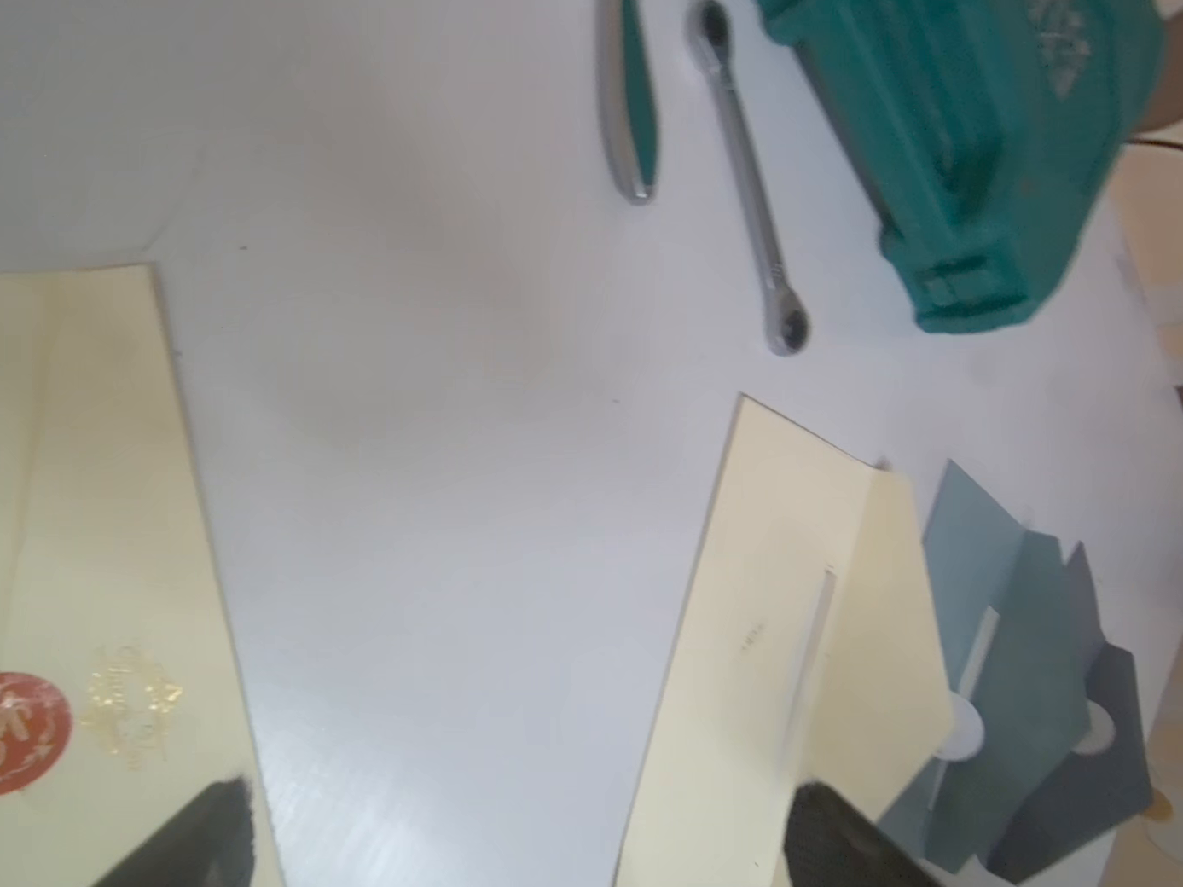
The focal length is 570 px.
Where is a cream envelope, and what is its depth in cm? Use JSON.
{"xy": [804, 681], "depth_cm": 30.1}
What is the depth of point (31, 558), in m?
0.154
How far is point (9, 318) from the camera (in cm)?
14.8
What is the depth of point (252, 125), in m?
0.167
